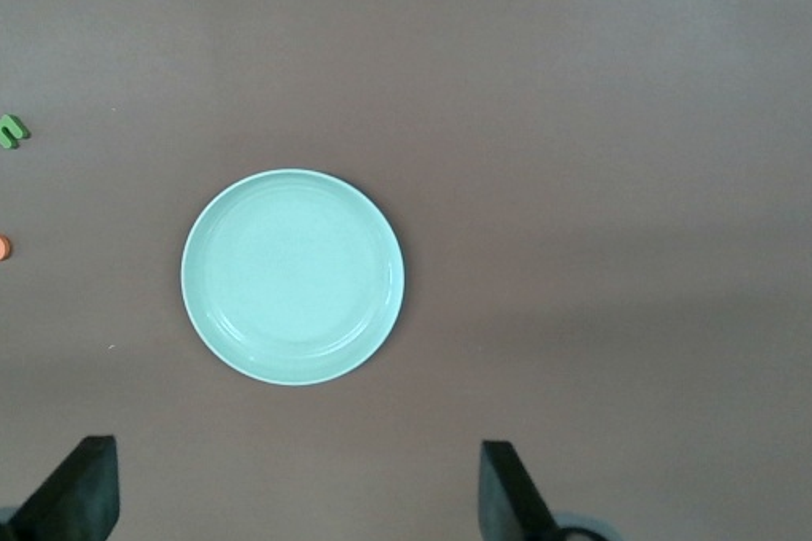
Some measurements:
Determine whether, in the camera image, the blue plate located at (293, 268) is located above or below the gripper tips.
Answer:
Above.
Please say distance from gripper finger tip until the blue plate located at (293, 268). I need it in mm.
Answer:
403 millimetres.
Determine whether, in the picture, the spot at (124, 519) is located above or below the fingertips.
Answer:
Below.
